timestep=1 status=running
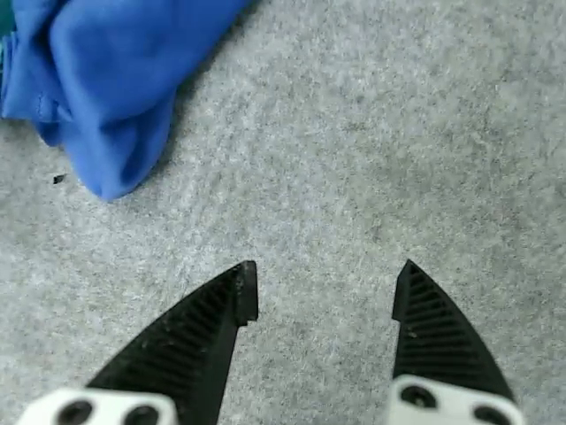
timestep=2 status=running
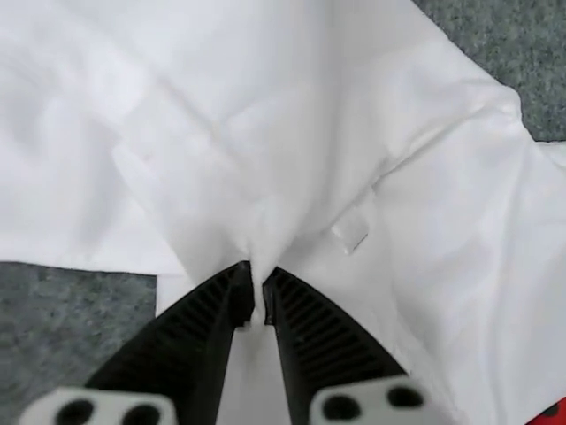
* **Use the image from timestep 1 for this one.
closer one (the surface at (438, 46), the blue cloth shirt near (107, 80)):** the blue cloth shirt near (107, 80)
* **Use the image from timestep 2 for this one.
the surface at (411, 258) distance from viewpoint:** 16.4 cm
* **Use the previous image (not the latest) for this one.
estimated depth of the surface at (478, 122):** 19.7 cm
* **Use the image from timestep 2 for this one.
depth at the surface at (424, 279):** 16.4 cm
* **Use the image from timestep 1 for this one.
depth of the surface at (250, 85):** 19.1 cm
